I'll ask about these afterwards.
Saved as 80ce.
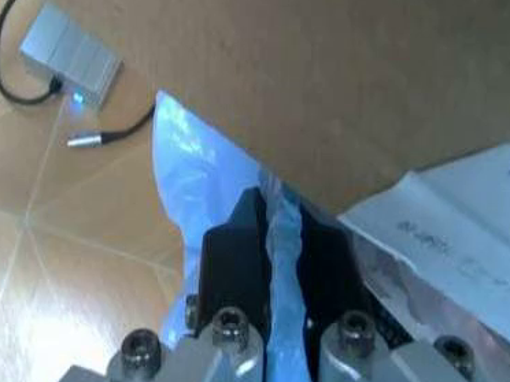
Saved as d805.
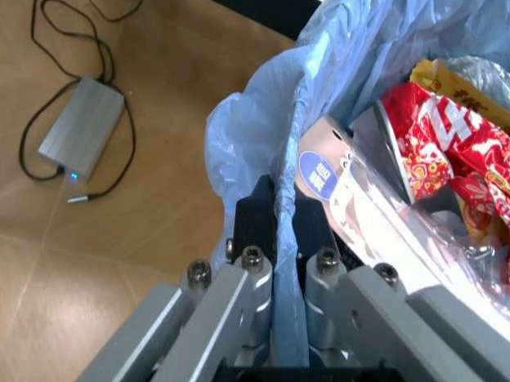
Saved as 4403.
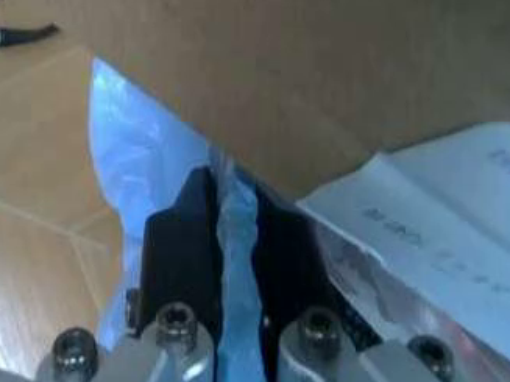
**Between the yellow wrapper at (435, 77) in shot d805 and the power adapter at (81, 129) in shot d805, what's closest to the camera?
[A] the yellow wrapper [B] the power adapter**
[A]

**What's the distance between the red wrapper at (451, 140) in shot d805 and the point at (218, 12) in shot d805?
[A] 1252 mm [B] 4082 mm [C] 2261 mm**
[A]

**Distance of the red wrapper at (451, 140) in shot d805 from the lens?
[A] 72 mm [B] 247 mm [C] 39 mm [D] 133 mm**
[D]

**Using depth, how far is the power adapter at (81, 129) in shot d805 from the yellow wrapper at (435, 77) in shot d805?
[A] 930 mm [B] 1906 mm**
[A]

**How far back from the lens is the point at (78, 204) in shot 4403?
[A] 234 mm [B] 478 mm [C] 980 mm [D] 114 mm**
[B]

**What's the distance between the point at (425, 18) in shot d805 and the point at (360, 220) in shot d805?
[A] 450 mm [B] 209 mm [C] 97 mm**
[C]

